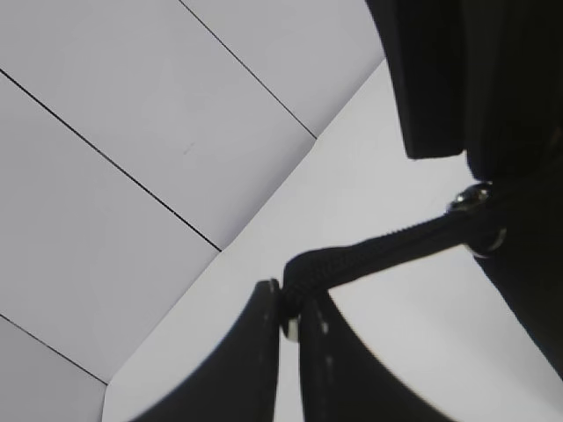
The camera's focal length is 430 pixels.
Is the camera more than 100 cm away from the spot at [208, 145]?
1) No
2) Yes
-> 1)
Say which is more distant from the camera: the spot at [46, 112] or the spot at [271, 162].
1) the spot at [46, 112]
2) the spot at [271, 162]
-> 2)
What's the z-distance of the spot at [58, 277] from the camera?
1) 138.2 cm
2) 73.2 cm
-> 2)
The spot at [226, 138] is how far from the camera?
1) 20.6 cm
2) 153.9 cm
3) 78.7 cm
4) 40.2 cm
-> 3)
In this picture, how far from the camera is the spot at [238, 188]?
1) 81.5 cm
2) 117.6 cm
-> 1)
